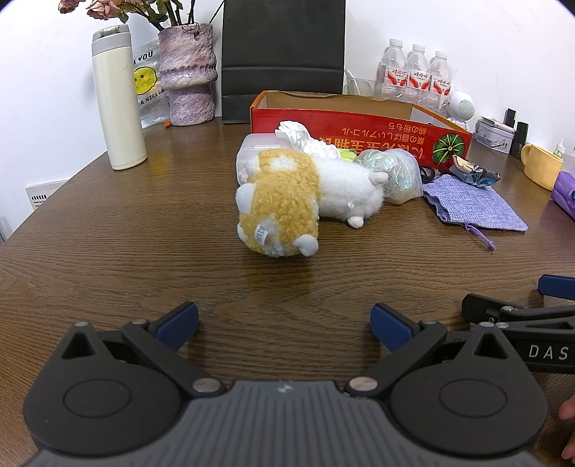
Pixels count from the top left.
Input: depth from camera for the purple cloth pouch at pixel (x=474, y=206)
Use mm. Digits only.
Output: 247
Input: Guess how far the red cardboard box at pixel (x=359, y=132) is from the lens. Use mm. Digits only.
Output: 323
Input: Estimate the distance from the camera to the white flask at pixel (x=117, y=100). Use mm. Digits only.
Output: 286
Input: I want to know how far the spot at (x=135, y=267) is from the camera. Use mm. Digits only.
Output: 188
Input: I'd like the distance from the camera to the spot at (x=341, y=180). Use mm. Digits only.
Output: 210
Input: which one is more distant the spot at (x=460, y=178) or the spot at (x=344, y=144)
Output: spot at (x=344, y=144)
Input: Report the depth value at the spot at (x=439, y=153). Use mm. Digits only.
Output: 335
Input: What's the length of the vector from the purple cloth pouch at pixel (x=474, y=206) to the white flask at pixel (x=117, y=100)? Use mm. Digits only.
Output: 480
